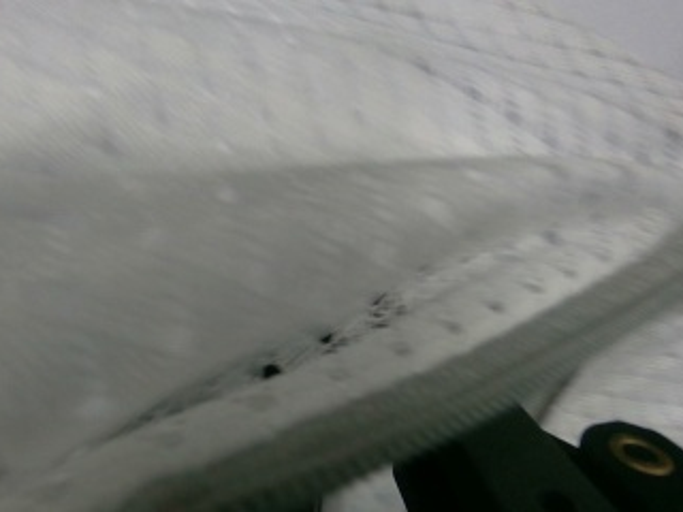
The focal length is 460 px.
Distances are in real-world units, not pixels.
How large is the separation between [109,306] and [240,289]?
0.040m

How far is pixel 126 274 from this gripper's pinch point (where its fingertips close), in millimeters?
73

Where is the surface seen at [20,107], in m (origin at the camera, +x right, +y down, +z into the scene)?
(-0.119, -0.055, 0.159)

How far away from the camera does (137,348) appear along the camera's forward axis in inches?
5.18

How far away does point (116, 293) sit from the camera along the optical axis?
138mm

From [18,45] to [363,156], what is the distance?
0.139 m

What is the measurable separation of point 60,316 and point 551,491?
0.131 meters

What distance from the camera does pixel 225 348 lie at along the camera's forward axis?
0.135 m

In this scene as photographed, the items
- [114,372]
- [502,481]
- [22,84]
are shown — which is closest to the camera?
[502,481]

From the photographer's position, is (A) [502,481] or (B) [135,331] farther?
(B) [135,331]

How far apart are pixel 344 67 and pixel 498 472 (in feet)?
0.536

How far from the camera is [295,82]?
0.177m

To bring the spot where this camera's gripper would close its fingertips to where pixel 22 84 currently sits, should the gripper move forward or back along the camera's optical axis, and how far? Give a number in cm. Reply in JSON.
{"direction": "forward", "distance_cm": 4.8}

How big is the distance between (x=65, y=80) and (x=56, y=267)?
0.246ft

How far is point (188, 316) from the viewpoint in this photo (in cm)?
13.7

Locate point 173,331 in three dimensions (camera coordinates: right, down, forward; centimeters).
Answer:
(-5.1, 2.3, 13.5)

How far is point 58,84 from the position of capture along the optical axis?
0.535 feet

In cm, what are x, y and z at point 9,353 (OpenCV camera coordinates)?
(-9.1, 2.7, 11.8)

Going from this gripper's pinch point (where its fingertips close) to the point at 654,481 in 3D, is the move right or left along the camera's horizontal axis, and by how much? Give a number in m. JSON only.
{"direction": "right", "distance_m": 0.035}

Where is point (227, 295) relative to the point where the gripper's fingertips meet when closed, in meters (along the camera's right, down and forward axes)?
(-0.034, 0.005, 0.027)

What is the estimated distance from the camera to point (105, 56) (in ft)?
0.548

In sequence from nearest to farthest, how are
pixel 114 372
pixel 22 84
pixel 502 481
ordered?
1. pixel 502 481
2. pixel 114 372
3. pixel 22 84

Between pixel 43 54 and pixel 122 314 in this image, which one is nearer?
pixel 122 314

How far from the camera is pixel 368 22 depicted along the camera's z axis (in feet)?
0.598

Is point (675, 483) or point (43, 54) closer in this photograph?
point (675, 483)

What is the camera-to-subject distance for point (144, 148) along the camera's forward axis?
0.164 metres
